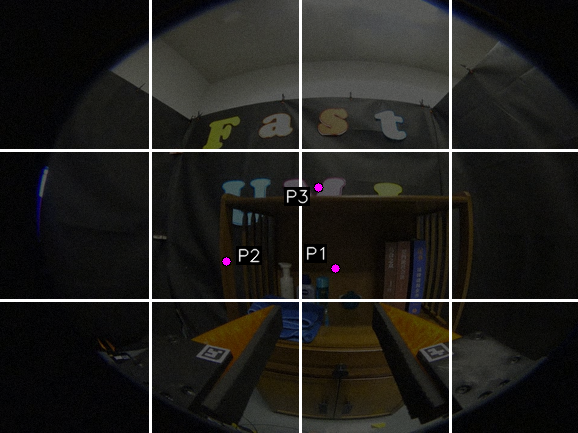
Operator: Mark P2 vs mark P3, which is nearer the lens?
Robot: Mark P2 is the nearer one.
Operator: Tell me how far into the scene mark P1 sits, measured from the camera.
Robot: Somewhere near 27.4 inches.
